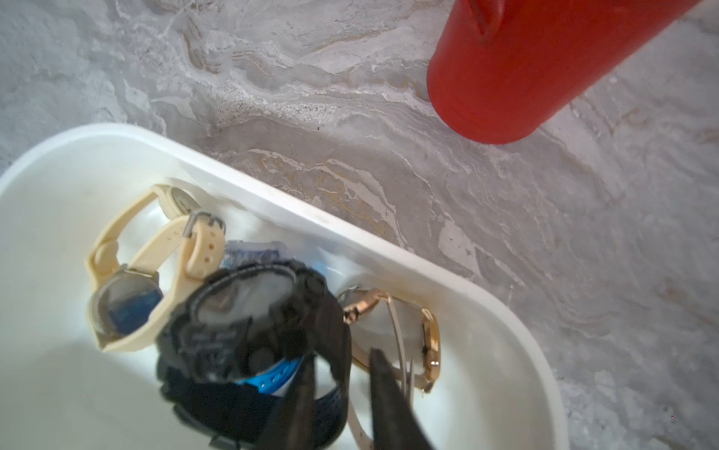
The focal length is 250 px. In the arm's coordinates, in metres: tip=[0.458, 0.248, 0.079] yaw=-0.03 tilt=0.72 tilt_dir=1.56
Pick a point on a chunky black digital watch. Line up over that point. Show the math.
Chunky black digital watch: pixel (240, 311)
Going straight down, the gripper lands at: (346, 365)
Gap right in the image: about -0.039 m
Gap up in the image: about 0.019 m
Image right, in the arm's axes = (cos(yaw), sin(yaw)) = (cos(-0.03), sin(-0.03)) = (1.000, -0.030)
Image up, in the arm's axes = (-sin(yaw), cos(yaw)) = (0.030, 1.000)
Move = gap right * image right + gap up * image up = -0.039 * (1.000, -0.030) + 0.019 * (0.030, 1.000) = (-0.038, 0.020) m
New position = tip + move = (0.458, 0.248) + (-0.038, 0.020) = (0.420, 0.268) m
Distance to move = sqrt((-0.038)^2 + 0.020^2) = 0.043 m
Lined up to begin with (within 0.02 m)? 0.043 >= 0.02, so no
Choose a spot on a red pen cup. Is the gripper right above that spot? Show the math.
Red pen cup: pixel (525, 70)
Going straight down, the gripper lands at: (346, 365)
Gap right in the image: about 0.089 m
Gap up in the image: about 0.127 m
Image right, in the arm's axes = (cos(yaw), sin(yaw)) = (cos(-0.03), sin(-0.03)) = (1.000, -0.030)
Image up, in the arm's axes = (-sin(yaw), cos(yaw)) = (0.030, 1.000)
Move = gap right * image right + gap up * image up = 0.089 * (1.000, -0.030) + 0.127 * (0.030, 1.000) = (0.093, 0.124) m
New position = tip + move = (0.458, 0.248) + (0.093, 0.124) = (0.551, 0.372) m
Distance to move = sqrt(0.093^2 + 0.124^2) = 0.155 m
Lined up (within 0.02 m)? 0.155 >= 0.02, so no
